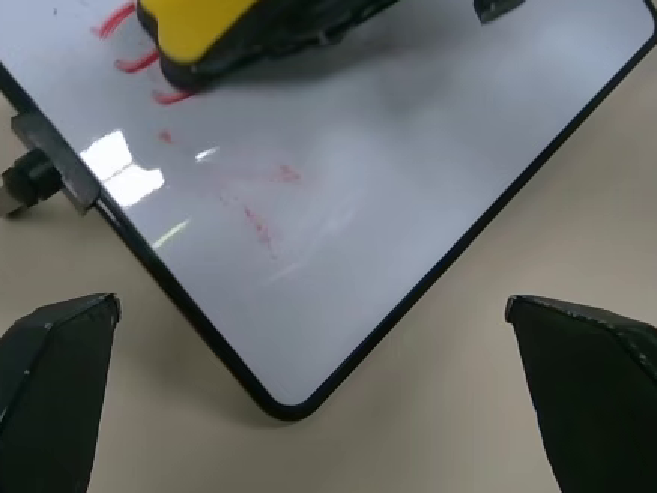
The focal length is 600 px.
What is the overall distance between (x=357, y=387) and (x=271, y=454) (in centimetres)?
3.7

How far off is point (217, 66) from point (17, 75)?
0.058m

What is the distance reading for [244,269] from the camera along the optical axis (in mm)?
188

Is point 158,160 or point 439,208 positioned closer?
point 158,160

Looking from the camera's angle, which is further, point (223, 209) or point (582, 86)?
point (582, 86)

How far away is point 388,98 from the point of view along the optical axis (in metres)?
0.224

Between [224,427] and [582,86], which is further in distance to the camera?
[582,86]

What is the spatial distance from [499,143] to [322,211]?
0.287 ft

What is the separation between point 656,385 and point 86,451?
0.246 feet

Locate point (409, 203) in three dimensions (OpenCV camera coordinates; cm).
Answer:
(2.9, -1.5, 22.2)

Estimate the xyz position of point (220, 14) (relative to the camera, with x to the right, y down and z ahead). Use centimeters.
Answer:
(-3.2, -6.8, 17.3)

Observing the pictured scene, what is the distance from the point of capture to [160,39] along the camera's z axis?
0.555ft

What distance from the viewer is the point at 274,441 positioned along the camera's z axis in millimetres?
190

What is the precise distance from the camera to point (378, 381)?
206mm

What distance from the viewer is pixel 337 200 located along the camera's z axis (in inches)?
8.18

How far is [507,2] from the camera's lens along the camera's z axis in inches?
6.20

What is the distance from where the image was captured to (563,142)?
26.5 cm
